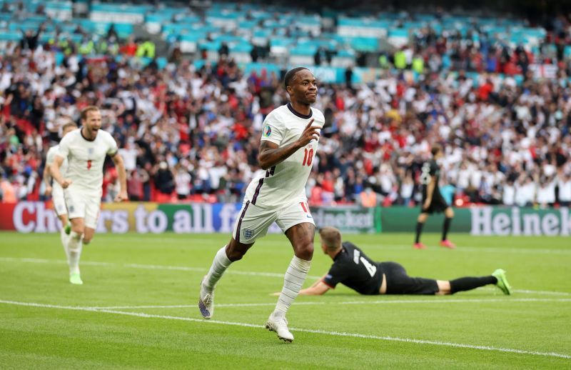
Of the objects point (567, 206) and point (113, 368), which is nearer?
point (113, 368)

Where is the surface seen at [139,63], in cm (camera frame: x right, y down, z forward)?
(-581, -485, 3797)

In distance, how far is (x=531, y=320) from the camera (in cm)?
1084

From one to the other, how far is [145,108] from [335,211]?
8.05 meters

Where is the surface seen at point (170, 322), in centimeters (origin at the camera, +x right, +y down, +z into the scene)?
(-123, 148, 1026)

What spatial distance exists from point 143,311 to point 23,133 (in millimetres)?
21563

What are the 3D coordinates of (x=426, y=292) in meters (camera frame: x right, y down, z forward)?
(1.98, 1.51, 13.41)

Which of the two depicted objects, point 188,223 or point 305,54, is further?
point 305,54

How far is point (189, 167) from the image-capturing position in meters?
33.0

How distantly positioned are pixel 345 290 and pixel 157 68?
24.7 m

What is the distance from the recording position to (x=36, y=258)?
19938 mm

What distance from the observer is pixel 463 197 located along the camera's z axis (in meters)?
36.6

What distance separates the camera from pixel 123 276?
1627 centimetres

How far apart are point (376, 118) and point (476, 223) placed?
809cm

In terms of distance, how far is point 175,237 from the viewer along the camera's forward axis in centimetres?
2878

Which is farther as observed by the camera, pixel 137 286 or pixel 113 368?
pixel 137 286

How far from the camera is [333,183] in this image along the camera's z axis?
3462cm

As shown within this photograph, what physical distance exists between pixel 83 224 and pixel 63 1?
3011 centimetres

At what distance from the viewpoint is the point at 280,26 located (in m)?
47.5

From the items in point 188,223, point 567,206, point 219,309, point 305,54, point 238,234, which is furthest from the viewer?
point 305,54

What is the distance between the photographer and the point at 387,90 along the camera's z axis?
4228 centimetres

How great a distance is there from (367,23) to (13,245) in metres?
30.6

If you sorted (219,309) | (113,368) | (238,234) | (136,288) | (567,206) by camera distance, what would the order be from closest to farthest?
1. (113,368)
2. (238,234)
3. (219,309)
4. (136,288)
5. (567,206)
